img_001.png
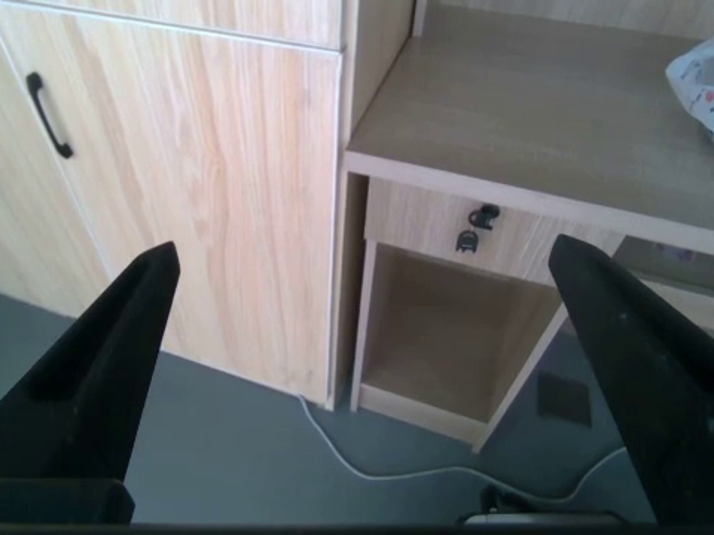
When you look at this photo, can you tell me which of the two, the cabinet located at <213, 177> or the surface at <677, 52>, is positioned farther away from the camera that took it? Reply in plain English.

The surface at <677, 52> is the more distant one.

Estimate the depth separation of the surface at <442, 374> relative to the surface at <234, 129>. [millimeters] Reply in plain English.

Roughly 434 mm farther from the camera.

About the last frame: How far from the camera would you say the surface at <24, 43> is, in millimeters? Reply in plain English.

The surface at <24, 43> sits about 535 mm away.

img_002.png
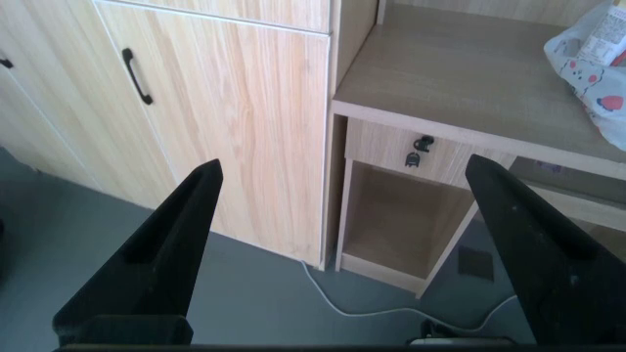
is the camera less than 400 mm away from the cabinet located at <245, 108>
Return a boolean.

false

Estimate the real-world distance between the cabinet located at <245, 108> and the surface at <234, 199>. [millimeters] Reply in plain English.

About 315 mm.

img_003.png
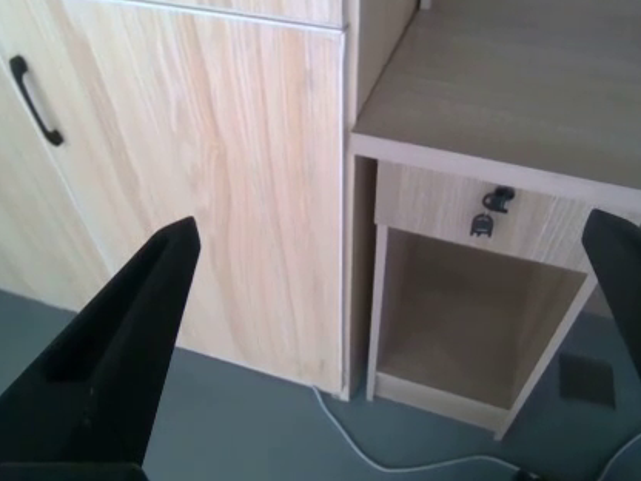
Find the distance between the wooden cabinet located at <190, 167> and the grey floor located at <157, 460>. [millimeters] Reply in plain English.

approx 605 mm

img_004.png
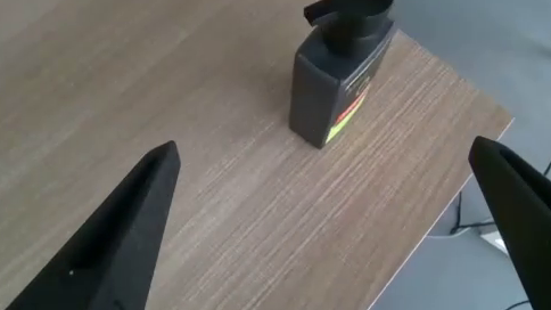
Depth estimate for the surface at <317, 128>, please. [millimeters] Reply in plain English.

Roughly 274 mm.

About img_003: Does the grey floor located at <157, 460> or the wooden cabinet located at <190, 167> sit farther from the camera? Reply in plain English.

My answer is the grey floor.

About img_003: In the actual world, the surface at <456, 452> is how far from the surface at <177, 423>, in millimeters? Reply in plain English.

Approximately 542 mm.

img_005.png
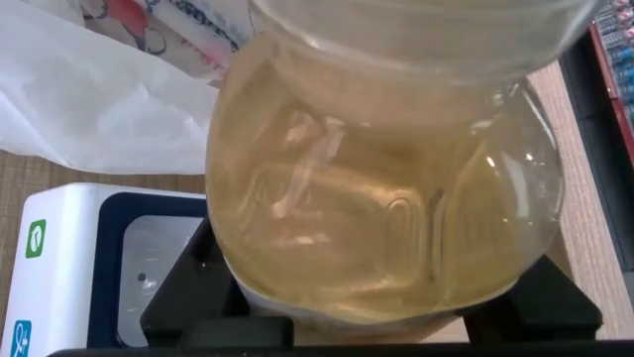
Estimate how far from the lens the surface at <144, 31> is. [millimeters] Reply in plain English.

The surface at <144, 31> sits about 252 mm away.

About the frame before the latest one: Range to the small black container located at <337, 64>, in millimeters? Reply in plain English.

About 214 mm.

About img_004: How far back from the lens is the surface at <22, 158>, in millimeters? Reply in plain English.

Roughly 294 mm.

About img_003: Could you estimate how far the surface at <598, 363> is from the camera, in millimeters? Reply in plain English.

Roughly 1022 mm from the viewpoint.

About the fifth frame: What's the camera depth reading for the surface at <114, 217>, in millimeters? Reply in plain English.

That's 206 mm.

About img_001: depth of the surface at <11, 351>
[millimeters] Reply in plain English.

Roughly 1031 mm from the viewpoint.

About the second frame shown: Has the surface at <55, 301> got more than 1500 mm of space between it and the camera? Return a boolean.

false

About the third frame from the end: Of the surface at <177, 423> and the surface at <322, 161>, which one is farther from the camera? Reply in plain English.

My answer is the surface at <177, 423>.

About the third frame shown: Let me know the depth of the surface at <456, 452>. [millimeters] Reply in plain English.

Roughly 941 mm.

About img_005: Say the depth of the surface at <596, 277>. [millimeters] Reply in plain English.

Depth: 263 mm.

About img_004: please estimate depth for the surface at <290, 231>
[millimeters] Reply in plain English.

Around 280 mm.

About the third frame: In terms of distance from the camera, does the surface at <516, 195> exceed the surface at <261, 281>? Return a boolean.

false

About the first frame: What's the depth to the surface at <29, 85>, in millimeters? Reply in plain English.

It's about 554 mm away.

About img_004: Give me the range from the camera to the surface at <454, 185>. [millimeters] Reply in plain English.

293 mm or so.

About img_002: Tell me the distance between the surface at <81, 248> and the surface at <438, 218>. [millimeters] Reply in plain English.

I'd say 1155 mm.

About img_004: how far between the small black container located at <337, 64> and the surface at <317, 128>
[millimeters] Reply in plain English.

Roughly 68 mm.

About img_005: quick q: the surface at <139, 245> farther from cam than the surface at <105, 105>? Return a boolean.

true

